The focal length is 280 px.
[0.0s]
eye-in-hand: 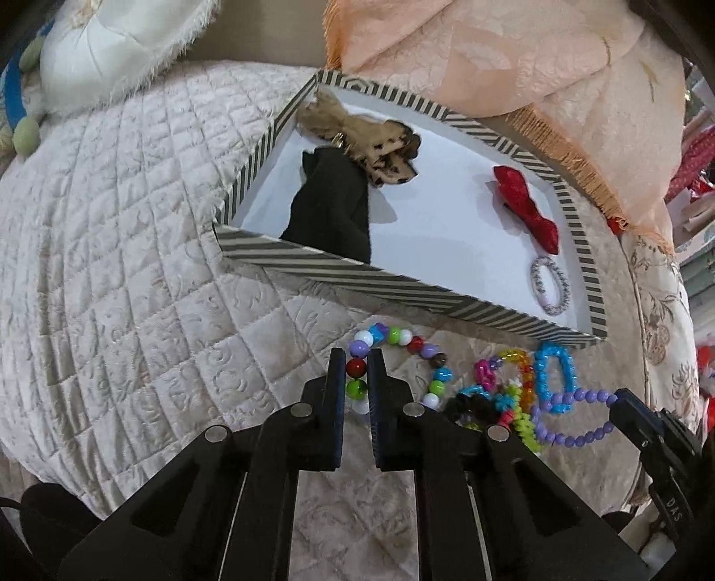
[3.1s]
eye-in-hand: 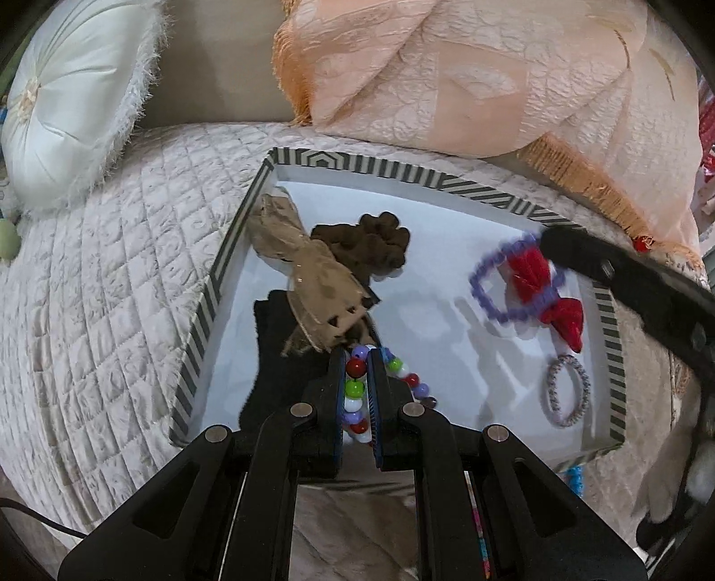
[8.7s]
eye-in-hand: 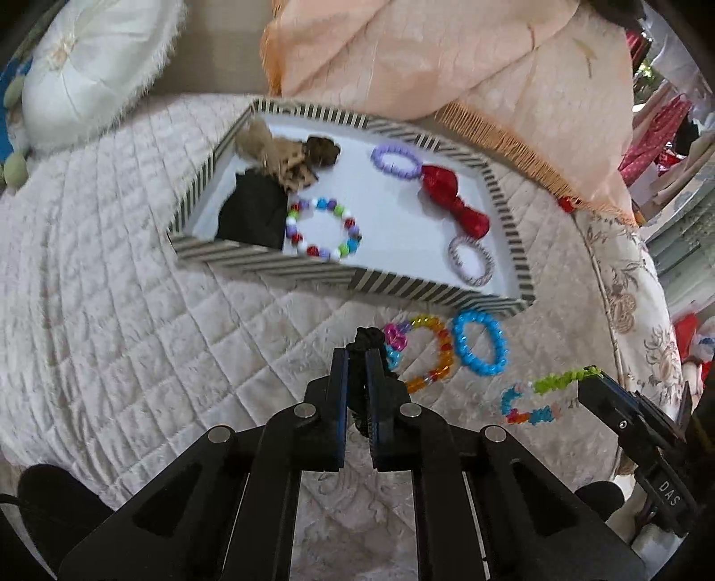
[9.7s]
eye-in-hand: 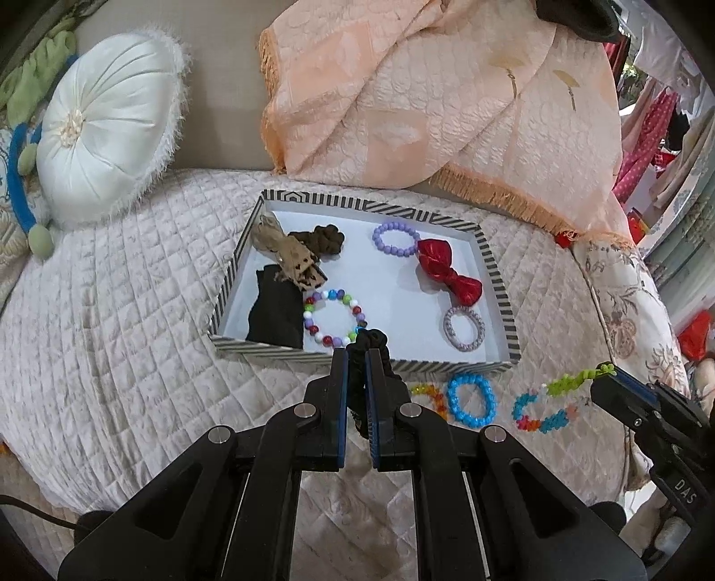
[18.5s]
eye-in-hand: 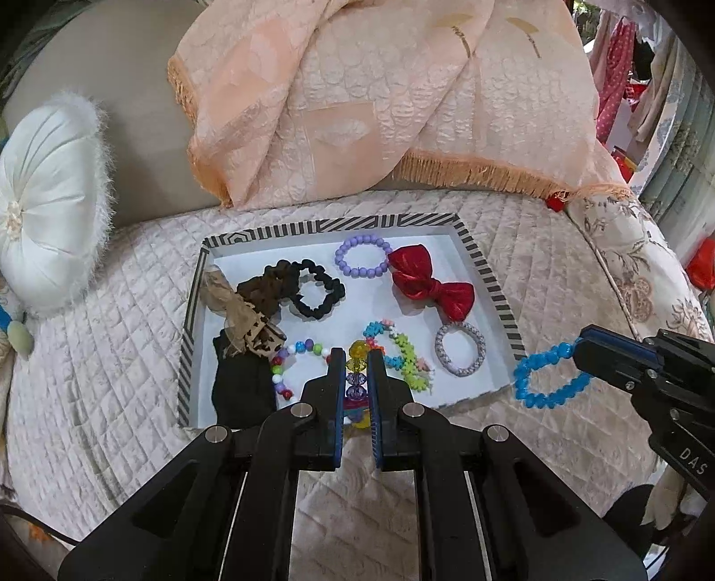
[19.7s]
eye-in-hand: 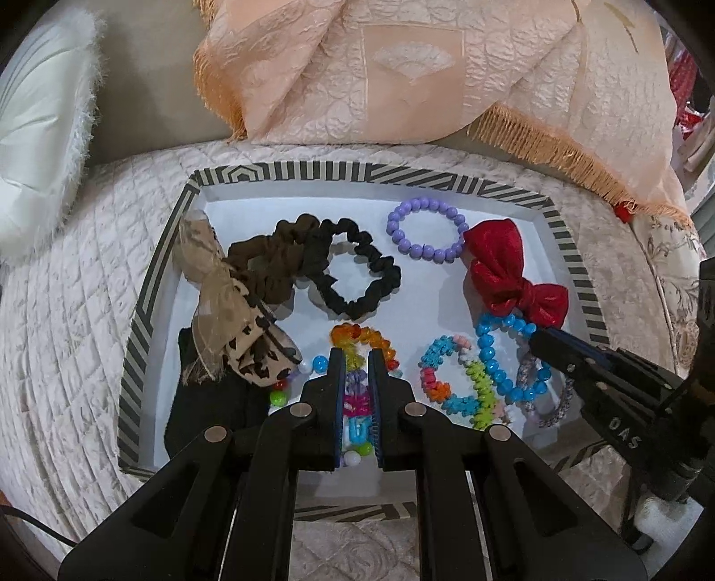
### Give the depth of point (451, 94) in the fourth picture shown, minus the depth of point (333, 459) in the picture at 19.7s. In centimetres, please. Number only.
25.9

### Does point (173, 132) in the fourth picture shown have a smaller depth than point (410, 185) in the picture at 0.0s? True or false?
false

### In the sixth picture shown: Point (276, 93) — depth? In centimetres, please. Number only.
21.6

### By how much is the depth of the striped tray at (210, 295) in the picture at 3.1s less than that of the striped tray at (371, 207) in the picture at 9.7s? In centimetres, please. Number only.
22.8

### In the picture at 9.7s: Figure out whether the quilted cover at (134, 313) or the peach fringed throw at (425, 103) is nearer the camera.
quilted cover

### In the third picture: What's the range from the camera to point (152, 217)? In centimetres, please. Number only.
20.6

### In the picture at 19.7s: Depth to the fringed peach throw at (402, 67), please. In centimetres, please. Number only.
19.7

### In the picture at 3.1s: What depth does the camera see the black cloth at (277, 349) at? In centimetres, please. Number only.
12.5

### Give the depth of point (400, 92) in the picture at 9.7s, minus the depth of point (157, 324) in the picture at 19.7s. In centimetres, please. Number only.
19.2

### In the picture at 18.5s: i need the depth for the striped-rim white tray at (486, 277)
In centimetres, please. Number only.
28.8

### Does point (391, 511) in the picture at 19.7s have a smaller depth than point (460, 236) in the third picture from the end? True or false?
true

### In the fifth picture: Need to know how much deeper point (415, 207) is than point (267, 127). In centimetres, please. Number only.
10.0

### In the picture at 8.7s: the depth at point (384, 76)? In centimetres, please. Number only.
31.6

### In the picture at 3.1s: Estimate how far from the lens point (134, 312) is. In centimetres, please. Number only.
16.5

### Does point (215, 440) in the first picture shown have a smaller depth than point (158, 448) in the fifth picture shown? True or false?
true

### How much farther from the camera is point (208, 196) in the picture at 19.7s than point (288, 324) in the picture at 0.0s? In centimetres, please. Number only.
5.2

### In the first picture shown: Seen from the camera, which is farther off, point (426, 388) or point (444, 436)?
point (426, 388)

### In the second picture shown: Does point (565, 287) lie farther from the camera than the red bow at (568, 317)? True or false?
true

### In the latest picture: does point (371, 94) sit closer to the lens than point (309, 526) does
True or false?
false

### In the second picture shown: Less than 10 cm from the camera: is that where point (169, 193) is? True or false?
false

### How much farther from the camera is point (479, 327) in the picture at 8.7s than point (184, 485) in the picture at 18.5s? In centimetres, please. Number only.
19.2

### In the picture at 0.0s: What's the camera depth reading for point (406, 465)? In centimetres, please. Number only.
6.7

